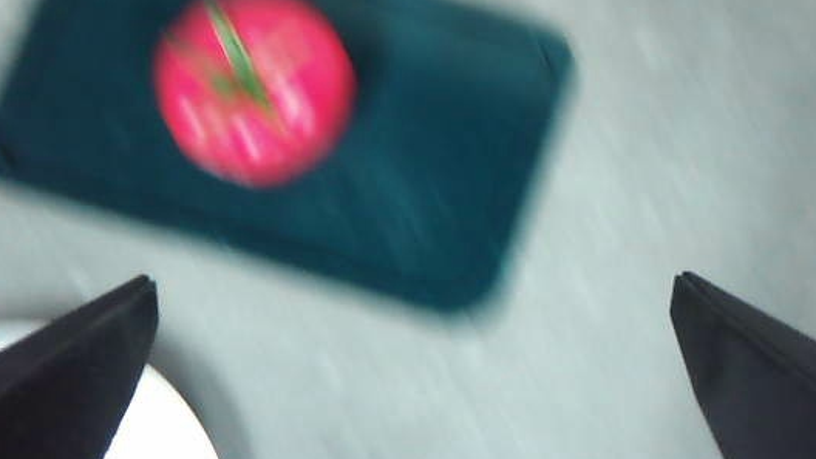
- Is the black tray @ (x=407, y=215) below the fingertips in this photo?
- No
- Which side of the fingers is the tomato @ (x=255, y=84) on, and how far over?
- Left 6.4 centimeters
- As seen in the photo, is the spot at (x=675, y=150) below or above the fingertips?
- Above
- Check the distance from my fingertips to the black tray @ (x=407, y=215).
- 22.4 centimeters
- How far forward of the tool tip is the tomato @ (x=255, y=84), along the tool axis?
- 16.4 centimeters
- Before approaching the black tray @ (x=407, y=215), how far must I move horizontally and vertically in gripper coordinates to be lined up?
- Left 0.4 centimeters / down 9.4 centimeters
